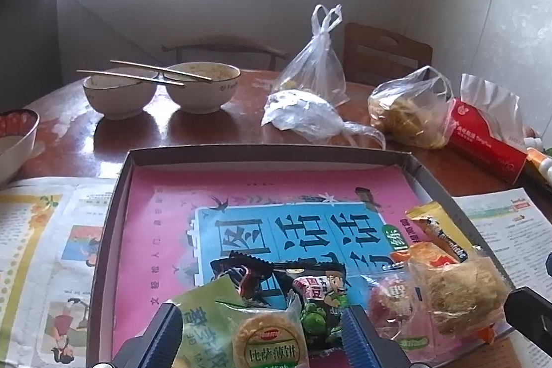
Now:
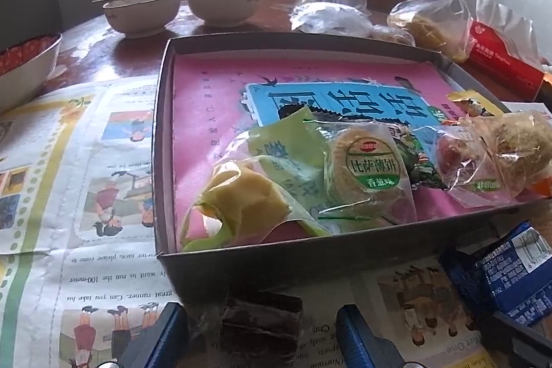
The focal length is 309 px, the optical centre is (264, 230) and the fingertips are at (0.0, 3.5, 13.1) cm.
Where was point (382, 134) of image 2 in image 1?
[287, 319]
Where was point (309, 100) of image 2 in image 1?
[254, 232]
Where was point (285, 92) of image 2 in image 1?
[232, 220]
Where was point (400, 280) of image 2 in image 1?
out of view
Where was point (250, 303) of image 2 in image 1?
out of view
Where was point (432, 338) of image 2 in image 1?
out of view
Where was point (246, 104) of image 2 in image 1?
[191, 237]
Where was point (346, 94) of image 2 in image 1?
[294, 221]
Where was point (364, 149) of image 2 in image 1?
[265, 337]
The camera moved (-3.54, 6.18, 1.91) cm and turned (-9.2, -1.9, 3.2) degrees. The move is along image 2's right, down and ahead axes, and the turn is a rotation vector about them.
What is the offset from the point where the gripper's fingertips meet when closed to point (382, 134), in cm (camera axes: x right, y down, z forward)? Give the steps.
Match in image 1: (287, 319)
Lens distortion: too large to triangulate
Estimated depth: about 12.7 cm
Right of the camera: about 5.3 cm
Down from the camera: about -4.3 cm
Offset = (right, down, depth) - fingertips = (5.3, -4.3, 12.7) - (0.0, 3.5, 13.1) = (5.3, -7.8, -0.4) cm
Between the fingers? no
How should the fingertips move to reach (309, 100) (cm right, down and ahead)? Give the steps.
Match in image 1: (254, 232)
Lens distortion: too large to triangulate
Estimated depth: about 22.0 cm
Right of the camera: about 3.4 cm
Down from the camera: about -9.9 cm
Offset = (right, down, depth) - fingertips = (3.4, -9.9, 22.0) - (0.0, 3.5, 13.1) = (3.4, -13.4, 8.9) cm
Between the fingers? no
